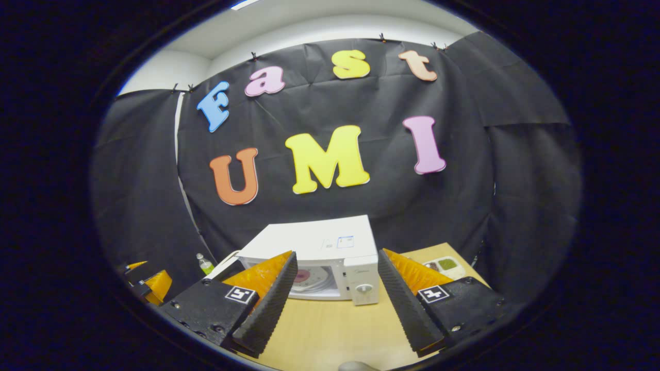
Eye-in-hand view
camera-to-point x=241, y=158 distance: 752mm.
real distance point x=309, y=246 to point x=202, y=138: 952mm.
point x=372, y=223 camera range: 775mm.
point x=245, y=148 distance to camera: 743mm.
